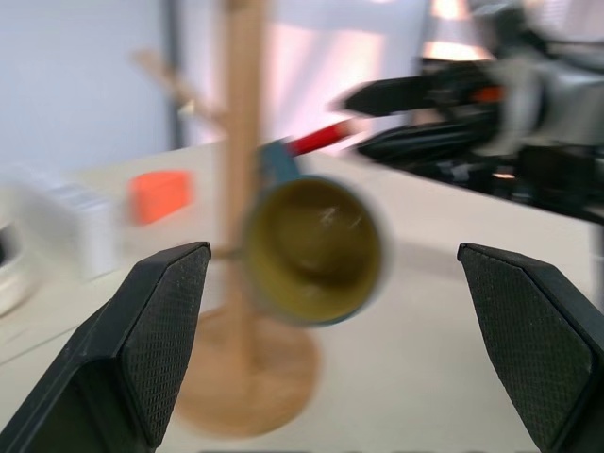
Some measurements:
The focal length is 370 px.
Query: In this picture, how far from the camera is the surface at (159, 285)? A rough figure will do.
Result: 7 centimeters
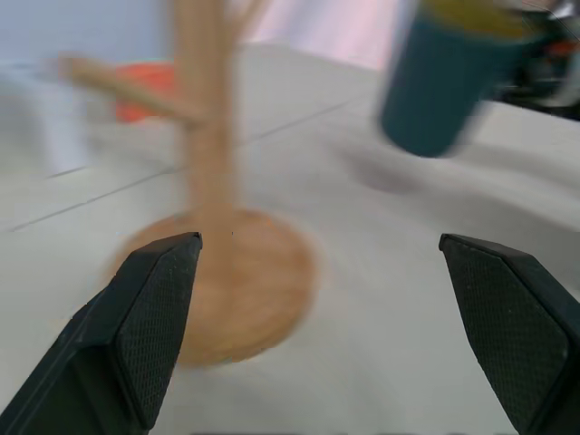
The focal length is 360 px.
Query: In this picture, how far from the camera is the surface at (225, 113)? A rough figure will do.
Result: 16 centimeters
